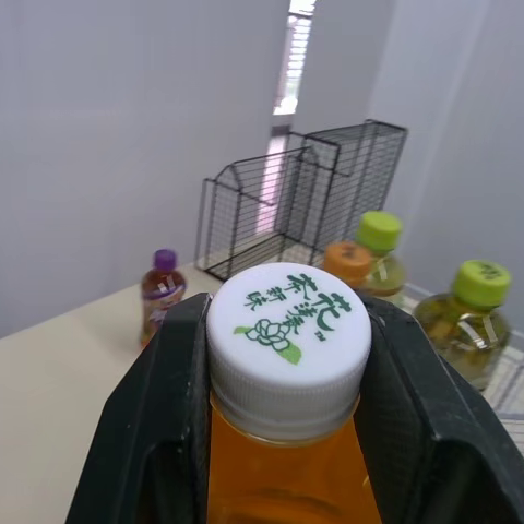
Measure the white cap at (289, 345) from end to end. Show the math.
Real size ≈ 3.6 cm
Edge pixels: (289, 263), (289, 440)
Apparent size = 440 - 263 = 177 px
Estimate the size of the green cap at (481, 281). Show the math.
Real size ≈ 3.1 cm
Edge pixels: (473, 305), (490, 261)
Apparent size = √((490 - 473)² + (305 - 261)²) = 47 px
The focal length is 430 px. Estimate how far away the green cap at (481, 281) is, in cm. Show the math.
Distance = focal length × real size / apparent size = 430 × 3.1 / 47 = 28.4 cm
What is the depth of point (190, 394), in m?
0.06
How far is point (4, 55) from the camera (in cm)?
59.9
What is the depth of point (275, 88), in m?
1.04
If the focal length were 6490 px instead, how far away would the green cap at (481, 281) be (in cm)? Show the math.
Distance = focal length × real size / apparent size = 6490 × 3.1 / 47 = 428.1 cm
